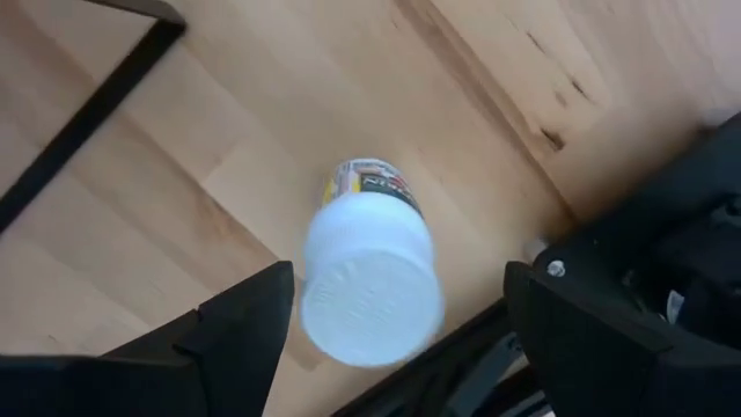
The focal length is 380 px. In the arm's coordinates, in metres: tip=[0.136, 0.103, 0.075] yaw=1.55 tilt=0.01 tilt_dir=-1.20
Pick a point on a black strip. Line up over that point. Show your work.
Black strip: at (163, 34)
Where the gripper would land: (404, 274)
Offset right in the picture ≈ -0.102 m
Offset up in the picture ≈ 0.071 m
Picture right, in the arm's axes = (cos(yaw), sin(yaw)) = (cos(1.55), sin(1.55)) = (0.021, 1.000)
Picture up, in the arm's axes = (-sin(yaw), cos(yaw)) = (-1.000, 0.021)
Move = offset right * picture right + offset up * picture up = -0.102 * (0.021, 1.000) + 0.071 * (-1.000, 0.021) = (-0.073, -0.101) m
New position = tip + move = (0.136, 0.103) + (-0.073, -0.101) = (0.063, 0.002) m
Distance to move = sqrt((-0.073)^2 + (-0.101)^2) = 0.125 m
Lined up before moving (within 0.02 m)? 0.125 >= 0.02, so no
